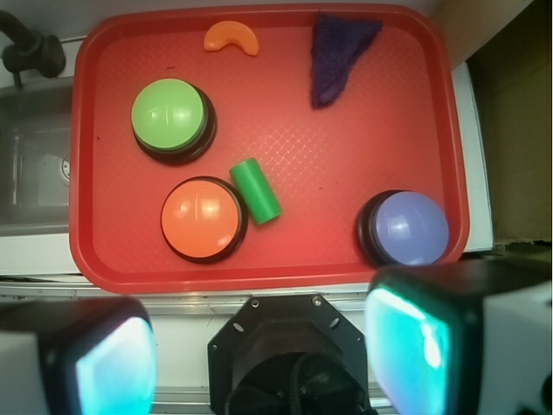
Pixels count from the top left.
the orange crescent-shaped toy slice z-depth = 0.310 metres
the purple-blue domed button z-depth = 0.259 metres
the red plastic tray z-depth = 0.308 metres
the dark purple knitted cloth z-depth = 0.307 metres
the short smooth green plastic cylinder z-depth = 0.274 metres
